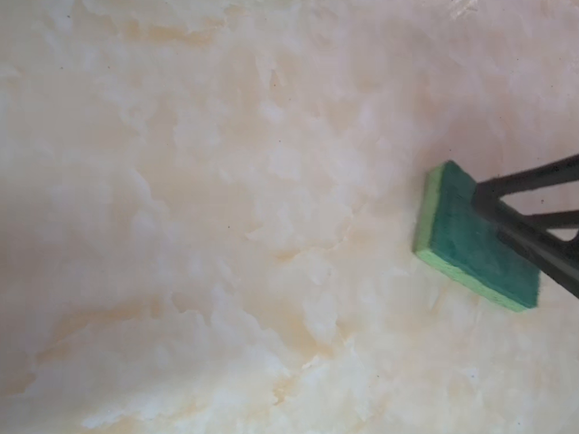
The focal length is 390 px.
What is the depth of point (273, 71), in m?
0.247
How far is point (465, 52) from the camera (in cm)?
34.6
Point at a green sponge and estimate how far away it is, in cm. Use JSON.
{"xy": [457, 242], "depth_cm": 28.2}
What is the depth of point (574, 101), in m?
0.430
